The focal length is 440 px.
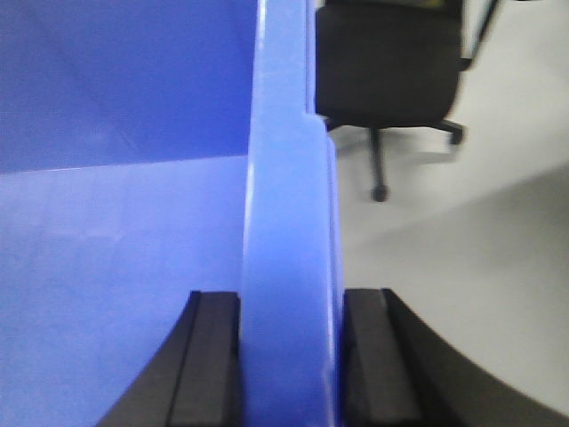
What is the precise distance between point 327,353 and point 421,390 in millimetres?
26

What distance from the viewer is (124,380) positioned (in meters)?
0.26

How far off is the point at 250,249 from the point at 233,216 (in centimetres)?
18.9

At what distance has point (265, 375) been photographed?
0.312 feet

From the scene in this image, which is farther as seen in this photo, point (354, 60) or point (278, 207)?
point (354, 60)

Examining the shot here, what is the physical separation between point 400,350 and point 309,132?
61mm

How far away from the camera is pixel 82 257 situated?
296 millimetres

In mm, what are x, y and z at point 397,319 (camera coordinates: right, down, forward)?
(24, 26, 94)

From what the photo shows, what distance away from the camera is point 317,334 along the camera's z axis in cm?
9.8

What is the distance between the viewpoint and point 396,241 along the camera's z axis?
119.9cm

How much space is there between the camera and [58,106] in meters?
0.27

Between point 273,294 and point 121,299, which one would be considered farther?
point 121,299

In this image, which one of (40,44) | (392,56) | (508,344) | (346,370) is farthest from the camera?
(392,56)

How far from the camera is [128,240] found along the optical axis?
0.960ft

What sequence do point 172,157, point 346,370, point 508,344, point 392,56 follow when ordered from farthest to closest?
point 392,56, point 508,344, point 172,157, point 346,370

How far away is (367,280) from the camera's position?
1378 mm

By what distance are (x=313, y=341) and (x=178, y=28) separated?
181 mm

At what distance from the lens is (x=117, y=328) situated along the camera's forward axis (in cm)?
27.2

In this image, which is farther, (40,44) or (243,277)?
(40,44)

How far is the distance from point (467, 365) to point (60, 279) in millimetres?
281

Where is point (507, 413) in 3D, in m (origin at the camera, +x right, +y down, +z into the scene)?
(0.032, 0.031, 0.063)

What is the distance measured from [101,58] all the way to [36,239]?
0.490 feet

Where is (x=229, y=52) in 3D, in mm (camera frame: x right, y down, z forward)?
(-28, -78, 233)
